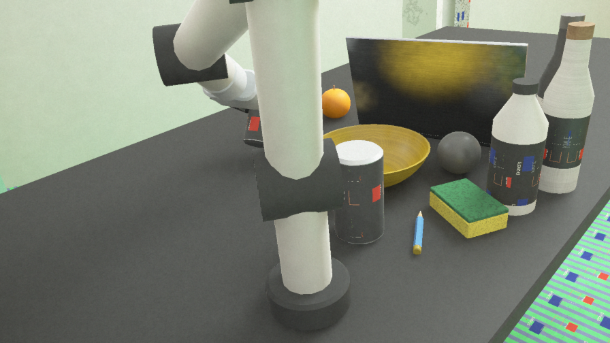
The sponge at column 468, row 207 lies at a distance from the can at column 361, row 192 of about 15.1 cm.
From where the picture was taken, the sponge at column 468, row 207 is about 60.6 cm away.
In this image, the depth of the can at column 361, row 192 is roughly 56.7 cm.
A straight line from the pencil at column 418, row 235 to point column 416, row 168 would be 12.6 cm long.
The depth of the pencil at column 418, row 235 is 59.9 cm.
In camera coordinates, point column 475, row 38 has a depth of 152.9 cm.
